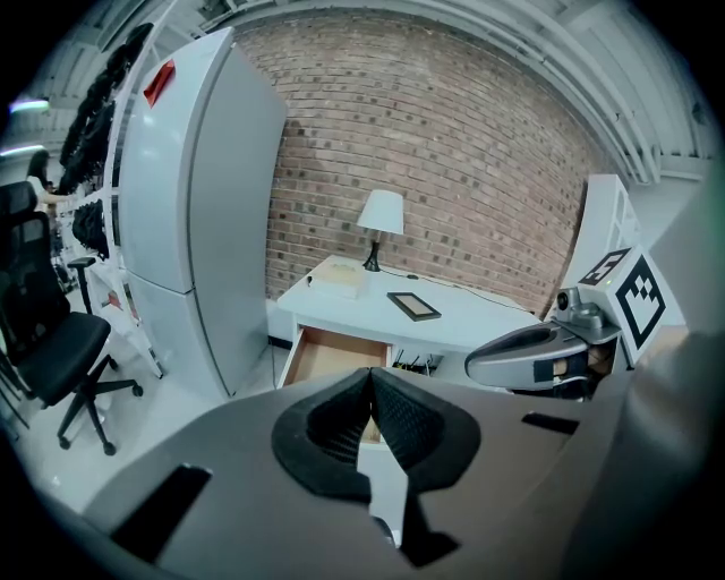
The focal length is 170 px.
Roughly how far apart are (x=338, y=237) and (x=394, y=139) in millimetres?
599

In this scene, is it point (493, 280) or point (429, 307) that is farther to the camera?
point (493, 280)

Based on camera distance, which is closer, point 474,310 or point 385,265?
point 474,310

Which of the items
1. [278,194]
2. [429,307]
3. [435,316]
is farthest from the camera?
[278,194]

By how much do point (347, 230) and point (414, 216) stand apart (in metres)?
0.366

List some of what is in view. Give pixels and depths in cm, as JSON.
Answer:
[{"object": "drawer", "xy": [329, 354], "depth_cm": 57.7}]

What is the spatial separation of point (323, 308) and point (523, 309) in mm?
1136

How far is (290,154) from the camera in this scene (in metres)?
0.733

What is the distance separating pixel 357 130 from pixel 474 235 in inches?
33.76

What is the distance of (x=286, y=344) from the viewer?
1.144m

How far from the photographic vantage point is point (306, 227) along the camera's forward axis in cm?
88.6

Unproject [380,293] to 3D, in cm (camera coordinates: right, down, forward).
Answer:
(4.9, 2.0, 57.9)

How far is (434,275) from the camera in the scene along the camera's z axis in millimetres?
980

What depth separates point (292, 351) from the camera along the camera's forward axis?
459mm

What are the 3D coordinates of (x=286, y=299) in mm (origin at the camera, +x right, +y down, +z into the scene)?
(-205, 30, 416)

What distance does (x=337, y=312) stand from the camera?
1.391 feet

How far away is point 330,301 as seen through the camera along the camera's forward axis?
0.460 m

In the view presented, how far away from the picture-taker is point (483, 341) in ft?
1.414
